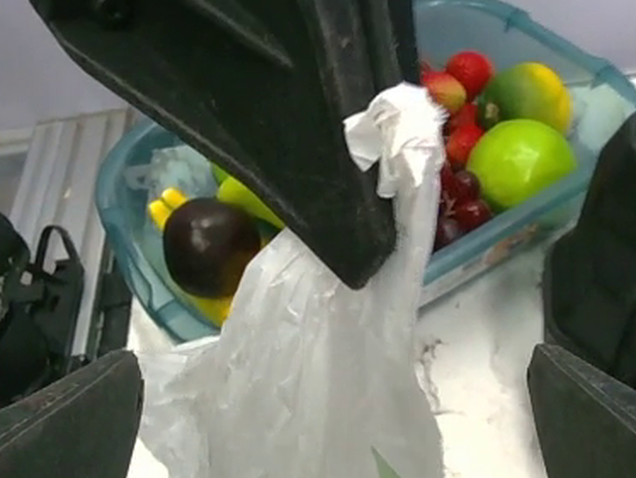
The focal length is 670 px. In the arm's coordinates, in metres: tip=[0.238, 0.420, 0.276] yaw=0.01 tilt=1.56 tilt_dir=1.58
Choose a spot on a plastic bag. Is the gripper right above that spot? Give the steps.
Plastic bag: pixel (293, 432)
Where the gripper would land: (332, 364)
Gap right in the image ≈ -0.009 m
Gap up in the image ≈ -0.014 m
Image right, in the arm's axes = (cos(yaw), sin(yaw)) = (cos(0.01), sin(0.01)) = (1.000, 0.010)
Image up, in the arm's axes = (-sin(yaw), cos(yaw)) = (-0.010, 1.000)
Move = gap right · image right + gap up · image up = -0.009 · (1.000, 0.010) + (-0.014) · (-0.010, 1.000) = (-0.009, -0.014) m
New position = tip + move = (0.238, 0.420) + (-0.009, -0.014) = (0.229, 0.406) m
Length of the move = √((-0.009)² + (-0.014)²) = 0.017 m
Lined up (within 0.02 m)? 0.017 < 0.02, so yes
